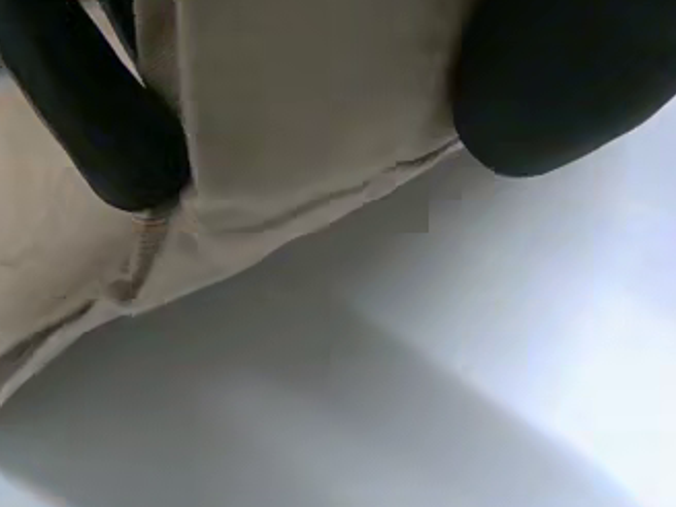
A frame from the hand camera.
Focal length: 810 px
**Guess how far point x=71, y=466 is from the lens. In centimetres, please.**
27.4 centimetres

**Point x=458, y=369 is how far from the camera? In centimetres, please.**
27.3 centimetres

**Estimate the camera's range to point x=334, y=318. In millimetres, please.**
288 millimetres

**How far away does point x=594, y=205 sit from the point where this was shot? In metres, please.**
0.301 metres

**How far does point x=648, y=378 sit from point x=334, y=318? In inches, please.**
4.2 inches

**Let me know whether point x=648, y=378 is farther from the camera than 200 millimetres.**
yes

